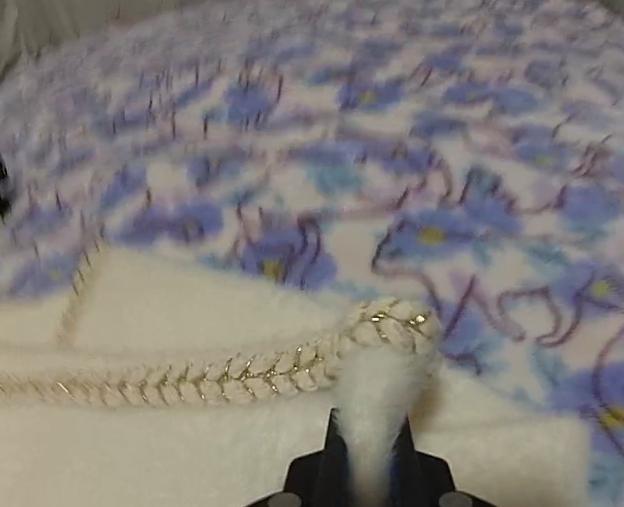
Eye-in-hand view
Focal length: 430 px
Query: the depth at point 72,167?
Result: 369 millimetres
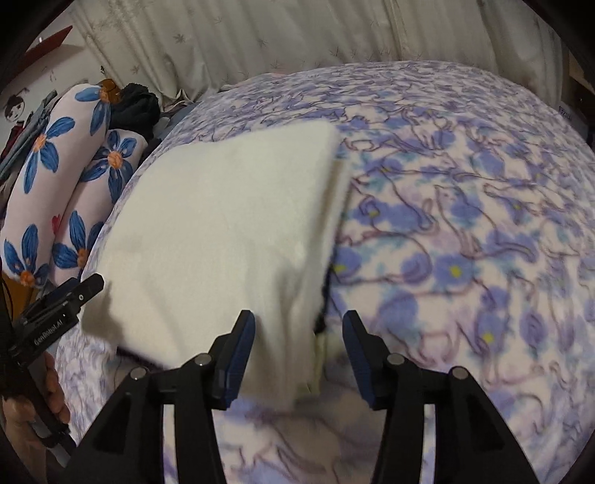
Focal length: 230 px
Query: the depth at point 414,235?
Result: 218 millimetres
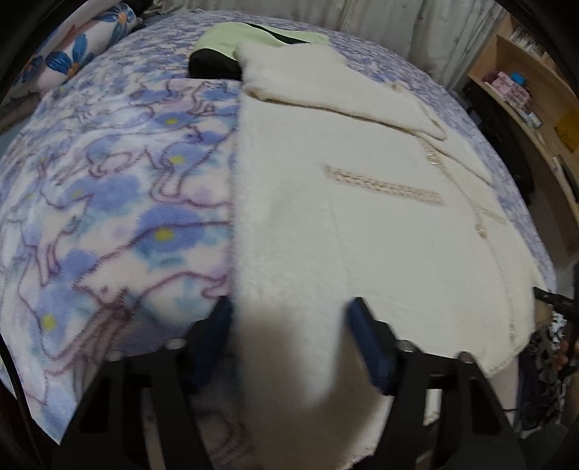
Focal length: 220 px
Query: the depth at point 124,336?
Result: 89 millimetres
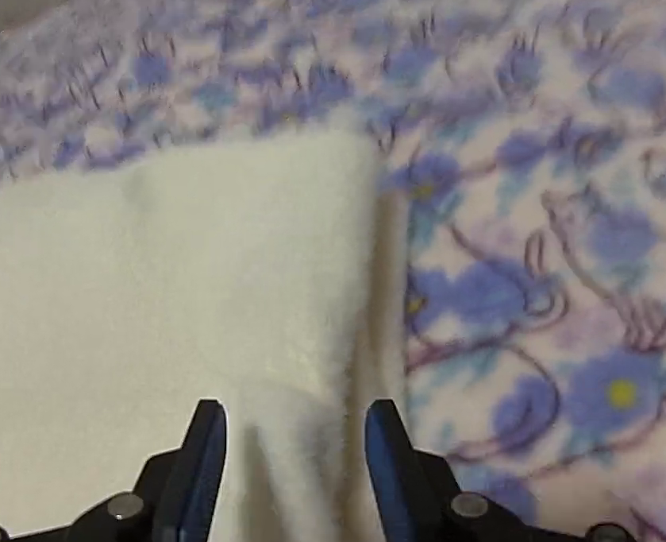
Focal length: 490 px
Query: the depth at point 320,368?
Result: 178 millimetres
